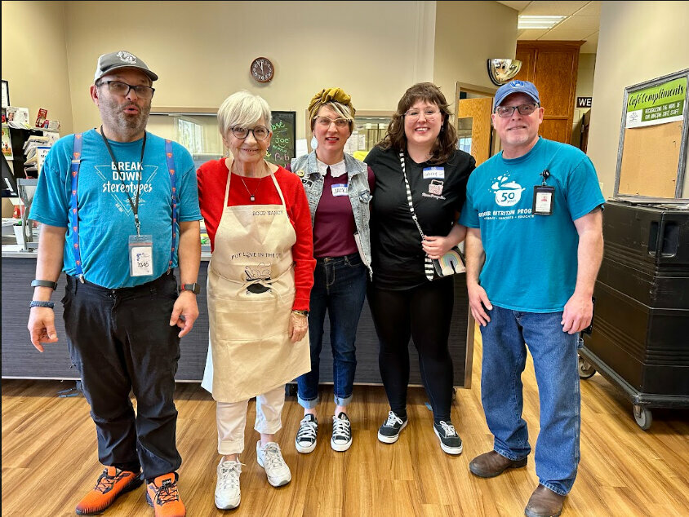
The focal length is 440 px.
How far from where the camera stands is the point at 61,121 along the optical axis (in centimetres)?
461

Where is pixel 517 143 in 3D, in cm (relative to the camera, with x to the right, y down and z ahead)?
(60, -40, 154)

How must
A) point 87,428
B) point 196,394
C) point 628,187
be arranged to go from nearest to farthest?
1. point 87,428
2. point 196,394
3. point 628,187

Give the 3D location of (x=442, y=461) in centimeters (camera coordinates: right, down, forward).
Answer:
(43, 90, 196)

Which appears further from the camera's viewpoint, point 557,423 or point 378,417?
point 378,417

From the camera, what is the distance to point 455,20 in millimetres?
4578

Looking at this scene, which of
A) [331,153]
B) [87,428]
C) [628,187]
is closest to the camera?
[331,153]

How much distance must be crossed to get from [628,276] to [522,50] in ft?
15.5

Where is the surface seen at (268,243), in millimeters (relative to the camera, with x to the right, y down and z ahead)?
(-269, -54, 1588)

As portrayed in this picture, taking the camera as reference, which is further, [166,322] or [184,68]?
[184,68]

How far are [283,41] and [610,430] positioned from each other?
4.45 meters

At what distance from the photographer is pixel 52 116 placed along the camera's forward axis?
4434mm

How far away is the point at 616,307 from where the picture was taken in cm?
240

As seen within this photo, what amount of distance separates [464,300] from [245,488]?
138 cm

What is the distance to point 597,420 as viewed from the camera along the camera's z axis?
235 centimetres

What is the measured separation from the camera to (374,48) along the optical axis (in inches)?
184

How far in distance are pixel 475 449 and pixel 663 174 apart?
2.13 m

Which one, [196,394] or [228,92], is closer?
[196,394]

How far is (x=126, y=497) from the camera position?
1.71 m

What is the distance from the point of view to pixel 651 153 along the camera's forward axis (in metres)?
2.91

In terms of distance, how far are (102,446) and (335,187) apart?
1327mm

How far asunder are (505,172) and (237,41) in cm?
402

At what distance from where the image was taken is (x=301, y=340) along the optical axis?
1803 mm
